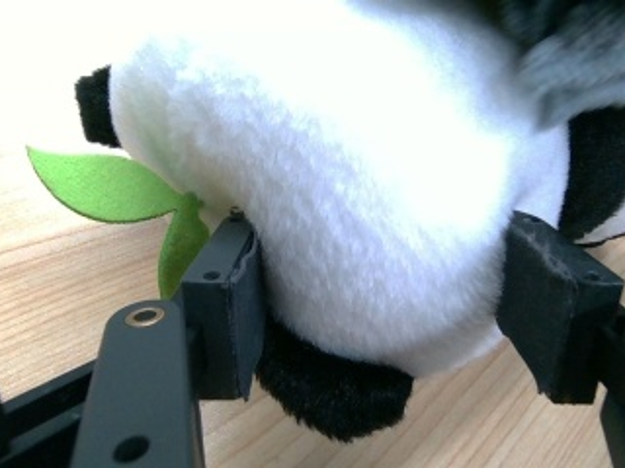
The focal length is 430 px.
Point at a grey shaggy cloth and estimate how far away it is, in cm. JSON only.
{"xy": [620, 53], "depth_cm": 9.7}
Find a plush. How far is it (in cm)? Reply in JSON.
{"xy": [342, 116], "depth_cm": 7.8}
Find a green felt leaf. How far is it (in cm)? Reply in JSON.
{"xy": [104, 186], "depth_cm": 11.3}
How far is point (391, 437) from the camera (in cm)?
14.1
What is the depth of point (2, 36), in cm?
22.6
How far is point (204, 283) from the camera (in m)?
0.07
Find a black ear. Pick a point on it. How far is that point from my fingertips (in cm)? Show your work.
Where the fingertips would meet: at (373, 241), depth ≈ 11.2 cm
Black ear: at (342, 394), depth ≈ 8.6 cm
Ahead = object depth - fingertip depth = 8.6 - 11.2 = -2.6 cm
Right of the fingertips ≈ -0.8 cm
Down from the fingertips ≈ 3.1 cm
Distance = √(ahead² + right² + down²) = √((-2.6)² + (-0.8)² + 3.1²) = 4.1 cm
